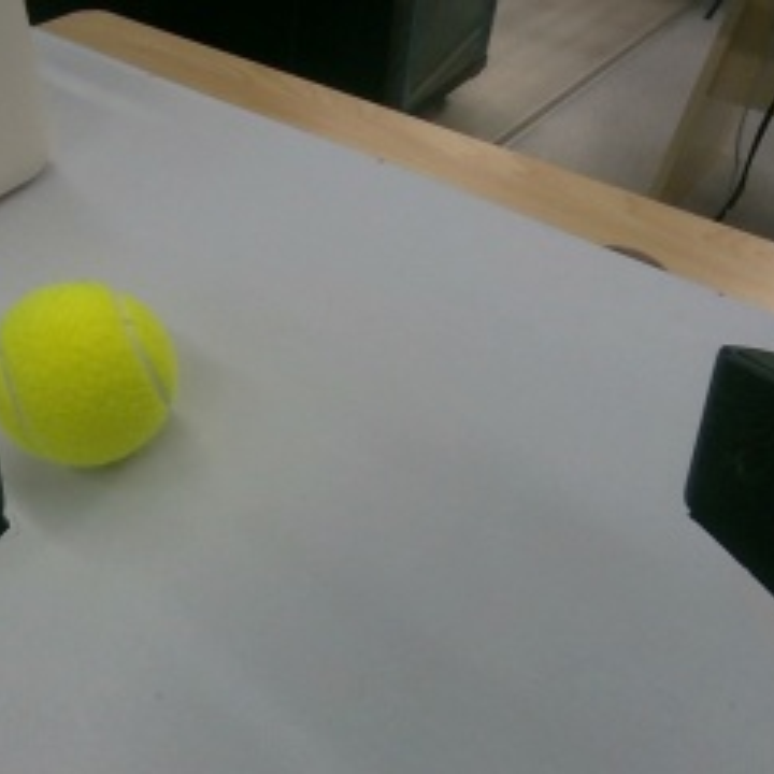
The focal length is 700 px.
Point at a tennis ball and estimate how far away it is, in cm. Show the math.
Position in the image: (82, 366)
Edges: (80, 285), (80, 466)
Size in pixels = 466 − 285 = 181 px
True size ≈ 6.3 cm
Depth = focal length × true size ÷ size in pixels = 700 × 6.3 ÷ 181 = 24.4 cm
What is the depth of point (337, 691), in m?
0.21
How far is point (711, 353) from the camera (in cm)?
31.6
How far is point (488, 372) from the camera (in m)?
0.31
